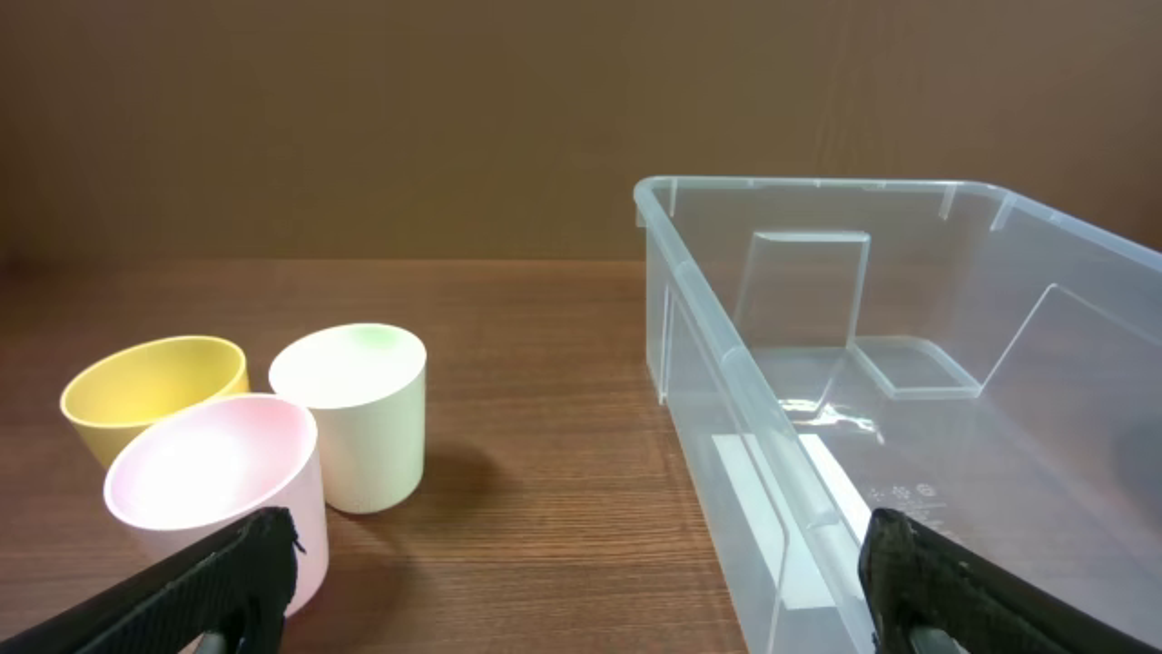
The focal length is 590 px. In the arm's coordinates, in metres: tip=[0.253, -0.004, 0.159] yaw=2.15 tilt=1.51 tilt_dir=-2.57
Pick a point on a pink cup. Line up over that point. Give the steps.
Pink cup: at (218, 480)
Going straight down, the gripper lands: below the picture
Offset right in the picture ≈ -0.166 m
Offset up in the picture ≈ 0.139 m
Picture right, in the arm's axes = (cos(yaw), sin(yaw)) = (cos(2.15), sin(2.15)) = (-0.547, 0.837)
Picture up, in the arm's axes = (-sin(yaw), cos(yaw)) = (-0.837, -0.547)
Move = offset right * picture right + offset up * picture up = -0.166 * (-0.547, 0.837) + 0.139 * (-0.837, -0.547) = (-0.026, -0.215) m
New position = tip + move = (0.253, -0.004) + (-0.026, -0.215) = (0.227, -0.219) m
Length of the move = sqrt((-0.026)^2 + (-0.215)^2) = 0.217 m
Already lined up (within 0.02 m)? 0.217 >= 0.02, so no
